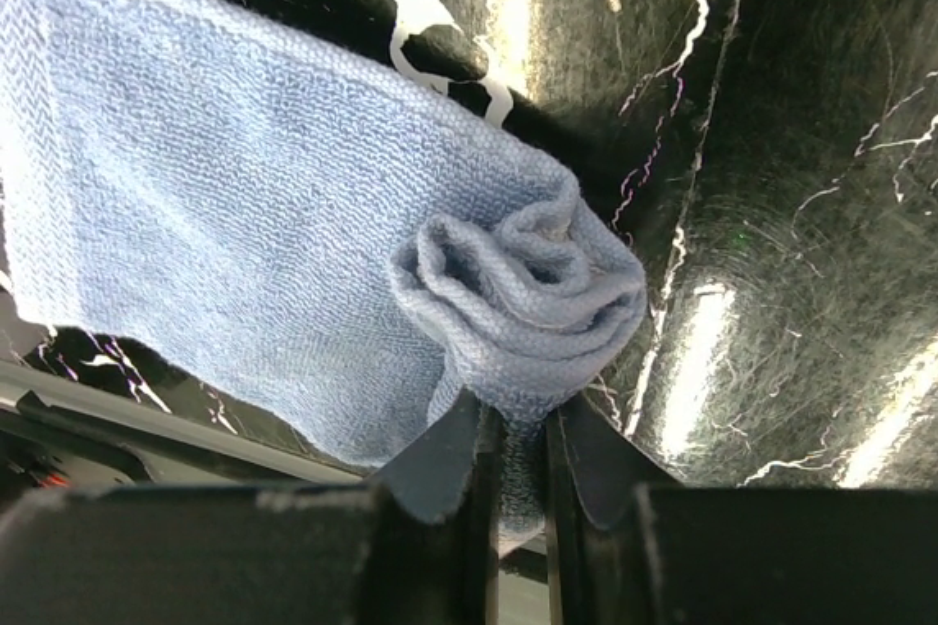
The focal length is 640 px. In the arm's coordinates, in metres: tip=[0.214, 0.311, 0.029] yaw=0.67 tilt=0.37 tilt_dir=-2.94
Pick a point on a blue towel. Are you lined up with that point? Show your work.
Blue towel: at (238, 197)
Where the gripper would land: (551, 315)
Offset right in the picture ≈ -0.068 m
Offset up in the picture ≈ 0.033 m
Picture right, in the arm's axes = (cos(yaw), sin(yaw)) = (cos(0.67), sin(0.67)) = (0.784, 0.621)
Picture up, in the arm's axes = (-sin(yaw), cos(yaw)) = (-0.621, 0.784)
Move = offset right × picture right + offset up × picture up = -0.068 × (0.784, 0.621) + 0.033 × (-0.621, 0.784) = (-0.074, -0.016) m
New position = tip + move = (0.214, 0.311) + (-0.074, -0.016) = (0.140, 0.295) m
Distance to move = √((-0.074)² + (-0.016)²) = 0.076 m
Lined up (within 0.02 m)? 0.076 ≥ 0.02, so no
